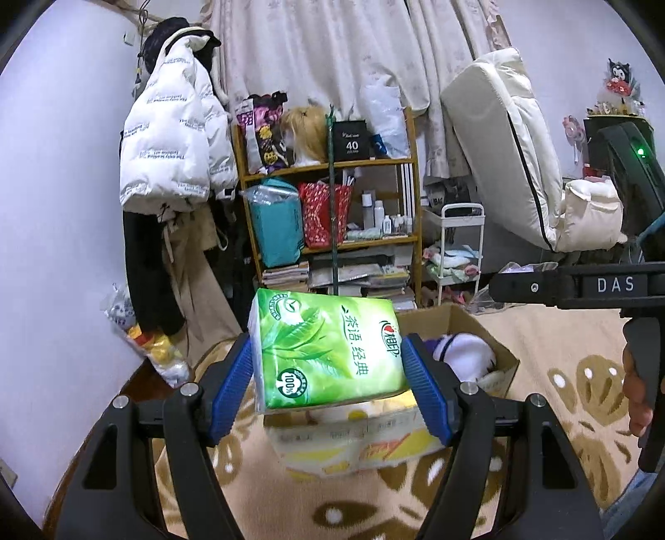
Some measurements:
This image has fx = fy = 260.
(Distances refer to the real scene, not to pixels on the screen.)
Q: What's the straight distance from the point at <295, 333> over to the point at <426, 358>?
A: Approx. 5.4 centimeters
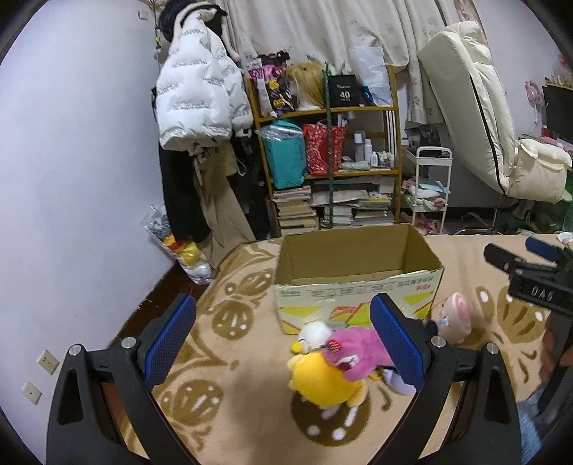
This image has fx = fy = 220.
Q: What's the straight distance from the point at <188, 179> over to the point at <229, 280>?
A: Approx. 61.6 centimeters
